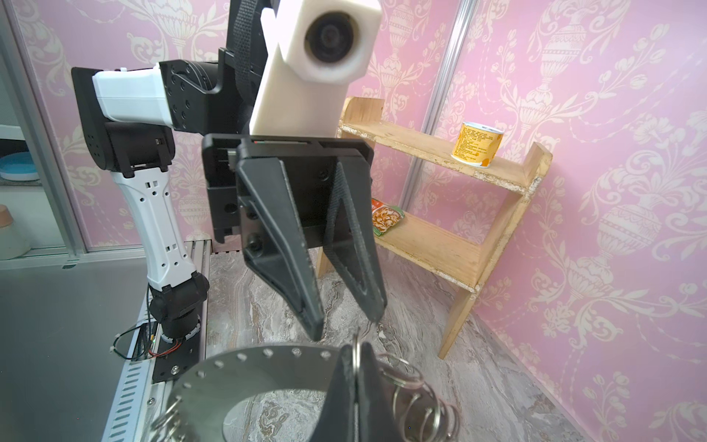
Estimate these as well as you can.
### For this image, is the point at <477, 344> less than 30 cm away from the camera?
No

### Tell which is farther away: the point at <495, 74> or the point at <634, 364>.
The point at <495, 74>

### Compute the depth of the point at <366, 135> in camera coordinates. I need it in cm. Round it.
Approx. 53 cm

